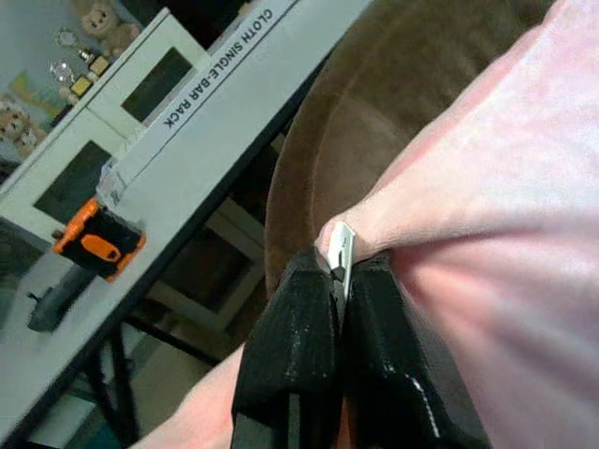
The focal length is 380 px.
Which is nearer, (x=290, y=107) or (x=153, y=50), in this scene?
(x=290, y=107)

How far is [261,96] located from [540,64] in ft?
1.475

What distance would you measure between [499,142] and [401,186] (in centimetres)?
3.2

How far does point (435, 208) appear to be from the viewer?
94 millimetres

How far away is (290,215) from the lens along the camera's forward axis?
0.472 m

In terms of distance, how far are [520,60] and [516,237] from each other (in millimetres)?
80

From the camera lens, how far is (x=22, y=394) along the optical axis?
498mm

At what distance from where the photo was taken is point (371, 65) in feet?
1.510

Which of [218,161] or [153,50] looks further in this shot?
[153,50]

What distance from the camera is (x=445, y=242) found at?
0.093 m

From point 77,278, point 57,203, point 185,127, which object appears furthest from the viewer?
point 57,203

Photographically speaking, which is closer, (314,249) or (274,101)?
(314,249)

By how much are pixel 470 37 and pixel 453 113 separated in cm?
39.0

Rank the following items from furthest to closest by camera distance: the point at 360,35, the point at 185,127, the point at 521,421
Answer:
the point at 185,127 → the point at 360,35 → the point at 521,421

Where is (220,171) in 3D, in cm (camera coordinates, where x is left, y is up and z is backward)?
(10.3, 6.5, -47.7)

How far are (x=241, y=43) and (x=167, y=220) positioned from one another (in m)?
0.443

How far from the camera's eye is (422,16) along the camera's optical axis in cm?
45.0

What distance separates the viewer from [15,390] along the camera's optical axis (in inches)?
20.59

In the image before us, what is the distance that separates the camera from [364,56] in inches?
17.97

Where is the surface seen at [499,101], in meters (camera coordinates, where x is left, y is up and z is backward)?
(-0.064, 0.039, -0.123)

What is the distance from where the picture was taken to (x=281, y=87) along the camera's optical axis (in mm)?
507

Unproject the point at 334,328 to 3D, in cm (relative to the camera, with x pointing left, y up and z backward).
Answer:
(-0.6, -1.8, -6.7)
